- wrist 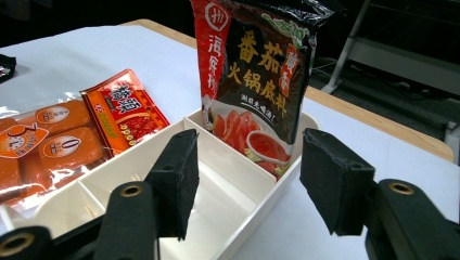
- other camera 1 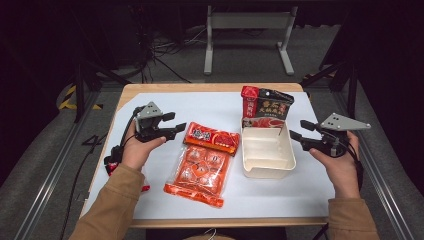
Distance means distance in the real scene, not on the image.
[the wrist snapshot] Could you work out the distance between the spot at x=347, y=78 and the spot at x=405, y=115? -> 1.6 ft.
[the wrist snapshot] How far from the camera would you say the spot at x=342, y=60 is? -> 5.2 ft.
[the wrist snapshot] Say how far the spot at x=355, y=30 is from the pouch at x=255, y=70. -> 5.1 ft.
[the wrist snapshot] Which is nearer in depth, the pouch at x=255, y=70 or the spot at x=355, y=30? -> The pouch at x=255, y=70.
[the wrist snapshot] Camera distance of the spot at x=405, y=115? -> 5.2 ft.
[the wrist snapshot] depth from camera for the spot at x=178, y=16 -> 5.0 ft.
